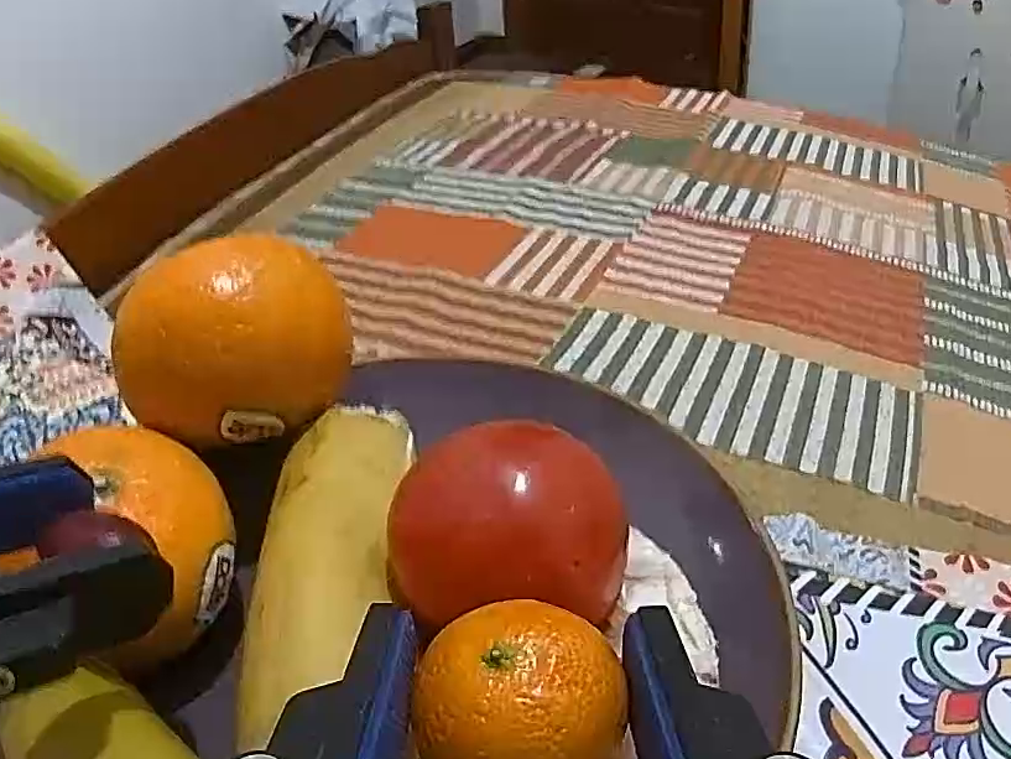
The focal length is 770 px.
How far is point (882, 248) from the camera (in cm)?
69.9
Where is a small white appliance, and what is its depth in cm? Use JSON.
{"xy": [990, 29], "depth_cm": 109.1}
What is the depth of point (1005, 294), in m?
0.637
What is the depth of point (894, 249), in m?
0.697
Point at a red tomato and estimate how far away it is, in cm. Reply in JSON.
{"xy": [509, 509], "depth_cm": 13.8}
